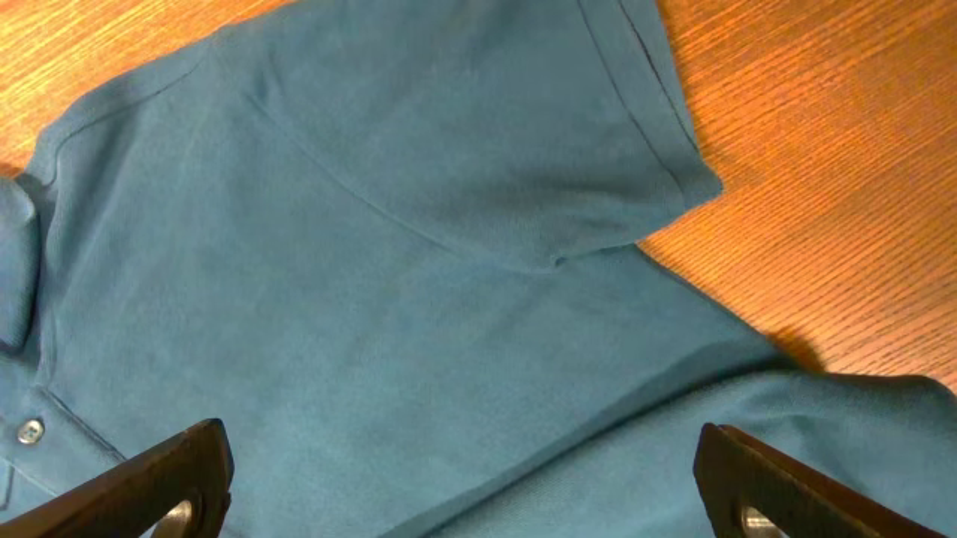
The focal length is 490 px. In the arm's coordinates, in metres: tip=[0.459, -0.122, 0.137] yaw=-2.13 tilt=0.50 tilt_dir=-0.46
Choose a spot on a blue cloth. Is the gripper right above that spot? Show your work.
Blue cloth: at (326, 217)
Going straight down, the gripper lands at: (491, 358)
Error right in the image: about -0.085 m
Error up in the image: about 0.071 m
Image right, in the arm's axes = (cos(yaw), sin(yaw)) = (cos(-2.13), sin(-2.13)) = (-0.531, -0.848)
Image up, in the arm's axes = (-sin(yaw), cos(yaw)) = (0.848, -0.531)
Move = error right * image right + error up * image up = -0.085 * (-0.531, -0.848) + 0.071 * (0.848, -0.531) = (0.105, 0.034) m
New position = tip + move = (0.459, -0.122) + (0.105, 0.034) = (0.564, -0.088) m
Length of the move = sqrt(0.105^2 + 0.034^2) = 0.110 m
Lined up (within 0.02 m)? 0.110 >= 0.02, so no
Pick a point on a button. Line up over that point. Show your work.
Button: at (32, 431)
Going straight down, the gripper lands at: (491, 358)
Error right in the image: about -0.245 m
Error up in the image: about -0.042 m
Image right, in the arm's axes = (cos(yaw), sin(yaw)) = (cos(-2.13), sin(-2.13)) = (-0.531, -0.848)
Image up, in the arm's axes = (-sin(yaw), cos(yaw)) = (0.848, -0.531)
Move = error right * image right + error up * image up = -0.245 * (-0.531, -0.848) + (-0.042) * (0.848, -0.531) = (0.094, 0.230) m
New position = tip + move = (0.459, -0.122) + (0.094, 0.230) = (0.553, 0.108) m
Length of the move = sqrt(0.094^2 + 0.230^2) = 0.248 m
Lined up to begin with (within 0.02 m)? 0.248 >= 0.02, so no
